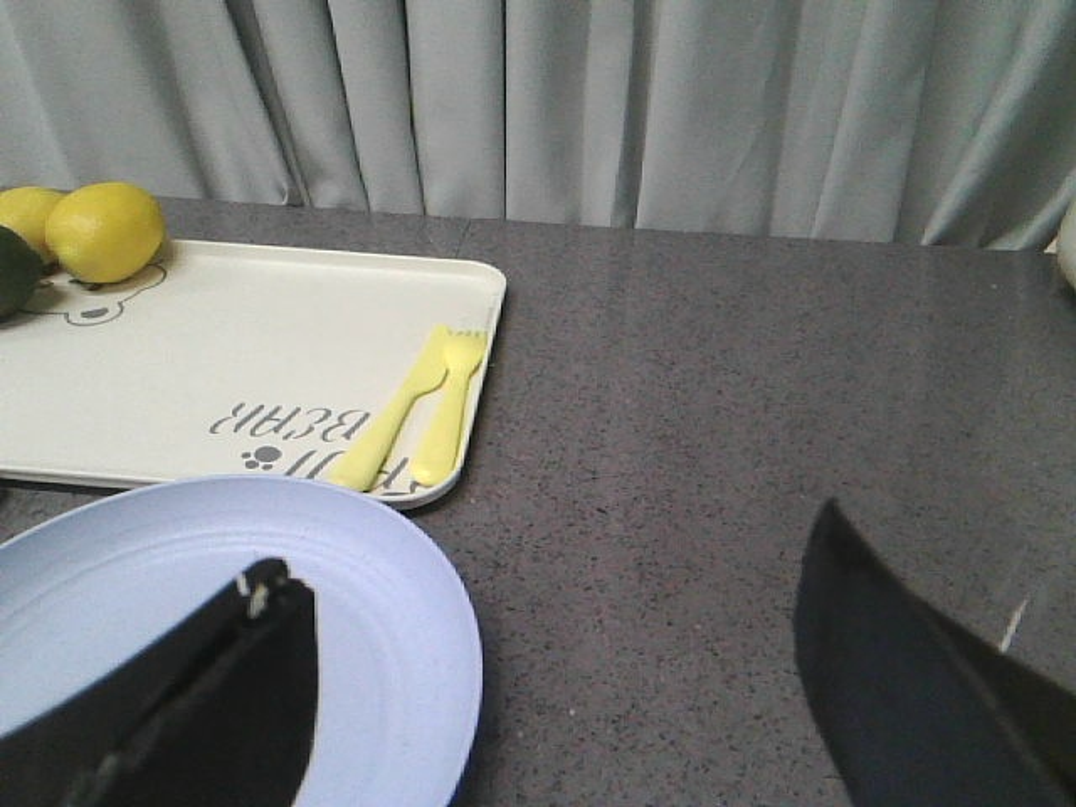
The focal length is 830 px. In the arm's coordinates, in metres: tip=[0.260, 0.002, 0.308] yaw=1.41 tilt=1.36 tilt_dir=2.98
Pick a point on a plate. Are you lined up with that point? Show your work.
Plate: at (110, 572)
Where the gripper would land if it went straight down: below the image
Error right in the image ≈ -0.190 m
Error up in the image ≈ 0.181 m
Image right, in the arm's axes = (cos(yaw), sin(yaw)) = (cos(1.41), sin(1.41)) = (0.160, 0.987)
Image up, in the arm's axes = (-sin(yaw), cos(yaw)) = (-0.987, 0.160)
Move = error right * image right + error up * image up = -0.190 * (0.160, 0.987) + 0.181 * (-0.987, 0.160) = (-0.209, -0.159) m
Target = tip + move = (0.260, 0.002) + (-0.209, -0.159) = (0.051, -0.157) m
Length of the move = sqrt((-0.209)^2 + (-0.159)^2) = 0.263 m
Lined up (within 0.02 m)? 0.263 >= 0.02, so no
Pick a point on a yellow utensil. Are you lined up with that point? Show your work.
Yellow utensil: at (357, 466)
Where the gripper would land if it went straight down: below the image
Error right in the image ≈ -0.096 m
Error up in the image ≈ 0.256 m
Image right, in the arm's axes = (cos(yaw), sin(yaw)) = (cos(1.41), sin(1.41)) = (0.160, 0.987)
Image up, in the arm's axes = (-sin(yaw), cos(yaw)) = (-0.987, 0.160)
Move = error right * image right + error up * image up = -0.096 * (0.160, 0.987) + 0.256 * (-0.987, 0.160) = (-0.268, -0.054) m
Target = tip + move = (0.260, 0.002) + (-0.268, -0.054) = (-0.008, -0.052) m
Length of the move = sqrt((-0.268)^2 + (-0.054)^2) = 0.273 m
Lined up (within 0.02 m)? 0.273 >= 0.02, so no
